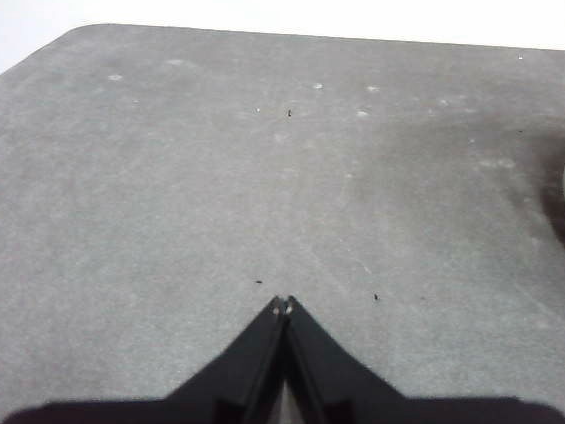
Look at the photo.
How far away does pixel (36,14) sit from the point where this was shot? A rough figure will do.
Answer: 715 mm
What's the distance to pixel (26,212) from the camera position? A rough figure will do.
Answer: 331 mm
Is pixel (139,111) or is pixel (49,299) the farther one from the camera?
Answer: Pixel (139,111)
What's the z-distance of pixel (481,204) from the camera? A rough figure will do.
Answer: 358 mm
